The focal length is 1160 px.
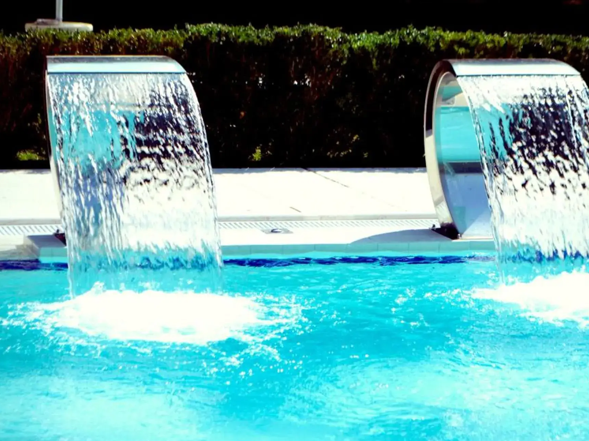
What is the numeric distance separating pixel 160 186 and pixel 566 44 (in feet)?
18.2

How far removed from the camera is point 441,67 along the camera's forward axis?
7.94m

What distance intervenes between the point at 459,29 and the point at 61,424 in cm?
2064

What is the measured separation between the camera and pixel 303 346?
6277mm

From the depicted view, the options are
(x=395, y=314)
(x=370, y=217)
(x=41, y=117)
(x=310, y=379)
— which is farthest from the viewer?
(x=41, y=117)

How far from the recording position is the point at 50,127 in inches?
280

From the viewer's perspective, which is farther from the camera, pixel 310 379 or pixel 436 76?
pixel 436 76

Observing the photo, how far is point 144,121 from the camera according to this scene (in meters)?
7.36

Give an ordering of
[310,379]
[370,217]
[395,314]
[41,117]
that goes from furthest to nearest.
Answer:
[41,117], [370,217], [395,314], [310,379]

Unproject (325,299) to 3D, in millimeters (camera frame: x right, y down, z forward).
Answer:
(193, 490, 7167)

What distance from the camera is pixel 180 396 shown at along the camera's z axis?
5.52m

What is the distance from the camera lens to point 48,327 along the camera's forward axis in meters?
6.47

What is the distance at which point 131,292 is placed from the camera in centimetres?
712

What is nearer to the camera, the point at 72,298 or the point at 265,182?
the point at 72,298

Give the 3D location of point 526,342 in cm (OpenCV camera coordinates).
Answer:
(128, 67, 635)

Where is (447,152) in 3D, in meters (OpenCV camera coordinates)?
(1.11, -0.49, 8.33)

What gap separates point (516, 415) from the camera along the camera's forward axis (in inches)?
210

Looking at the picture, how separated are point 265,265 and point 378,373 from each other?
83.2 inches

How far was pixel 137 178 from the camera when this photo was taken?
7.32 metres

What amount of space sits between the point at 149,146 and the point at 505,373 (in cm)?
283

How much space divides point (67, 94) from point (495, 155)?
274 cm

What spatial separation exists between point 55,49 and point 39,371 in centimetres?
540

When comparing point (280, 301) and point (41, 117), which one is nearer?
point (280, 301)
